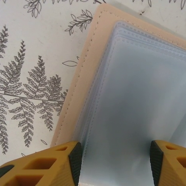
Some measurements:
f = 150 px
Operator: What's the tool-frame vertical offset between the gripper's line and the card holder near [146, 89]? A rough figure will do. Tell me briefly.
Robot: 4 cm up in the wrist view.
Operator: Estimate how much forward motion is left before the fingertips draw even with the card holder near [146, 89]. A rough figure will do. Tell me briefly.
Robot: About 1 cm along the axis.
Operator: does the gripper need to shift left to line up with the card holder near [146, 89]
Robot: Nope
